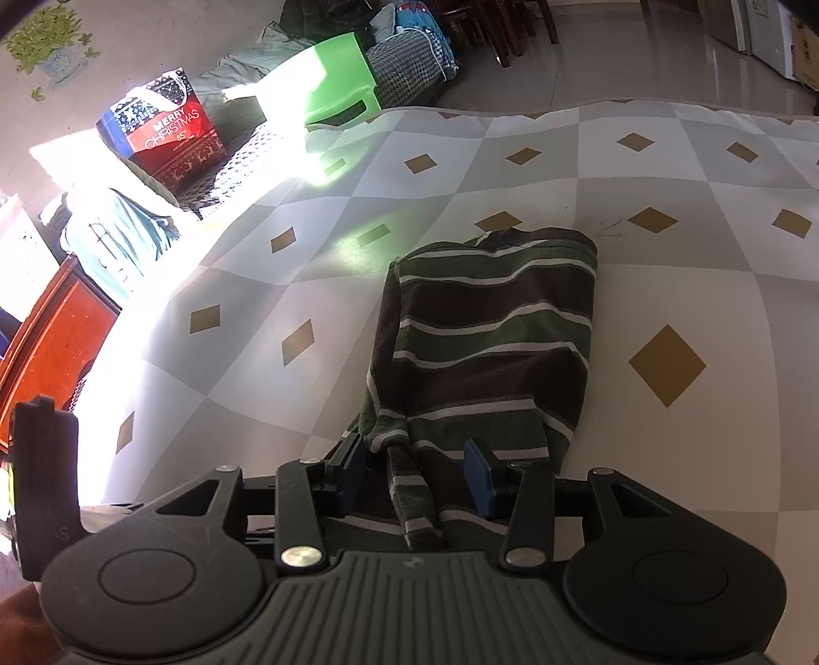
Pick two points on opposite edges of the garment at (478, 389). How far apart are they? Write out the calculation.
Real size ≈ 14.3 cm
Endpoints: (366, 381), (583, 398)
Size in the image = √((583 − 366)² + (398 − 381)²) = 218 px
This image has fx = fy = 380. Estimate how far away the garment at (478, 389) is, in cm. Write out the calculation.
Depth = focal length × real size ÷ size in the image = 380 × 14.3 ÷ 218 = 24.9 cm
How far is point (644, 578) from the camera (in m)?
0.05
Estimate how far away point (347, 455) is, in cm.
11.1
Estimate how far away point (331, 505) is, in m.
0.09
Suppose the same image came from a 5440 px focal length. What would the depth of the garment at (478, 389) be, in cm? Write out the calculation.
Depth = focal length × real size ÷ size in the image = 5440 × 14.3 ÷ 218 = 356.8 cm
